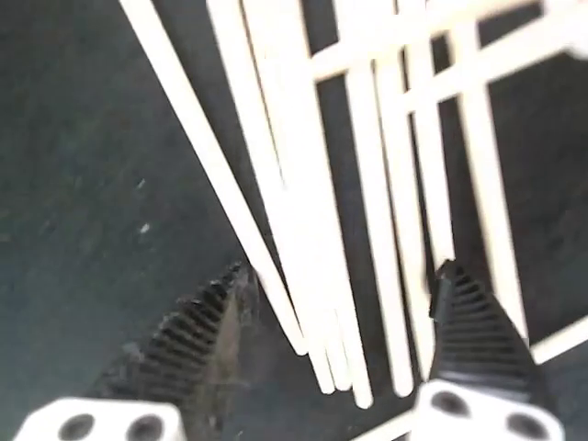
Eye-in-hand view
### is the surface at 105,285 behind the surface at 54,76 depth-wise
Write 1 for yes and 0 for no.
1

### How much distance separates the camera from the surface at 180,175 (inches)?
4.6

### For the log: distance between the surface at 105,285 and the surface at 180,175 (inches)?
1.7

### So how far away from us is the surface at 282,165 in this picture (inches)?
4.6

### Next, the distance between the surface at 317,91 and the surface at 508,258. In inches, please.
3.0

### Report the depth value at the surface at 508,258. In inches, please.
5.0

